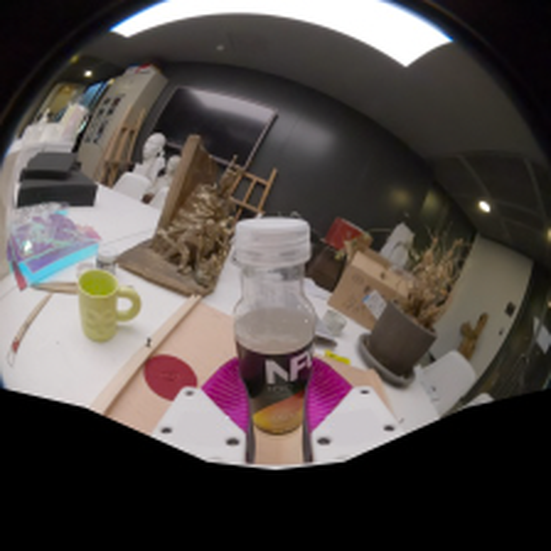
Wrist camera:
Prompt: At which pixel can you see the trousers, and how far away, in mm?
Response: I'd need a view that shows the trousers, and this one doesn't.

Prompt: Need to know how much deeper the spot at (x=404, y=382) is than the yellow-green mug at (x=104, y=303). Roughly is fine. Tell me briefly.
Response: By about 281 millimeters.

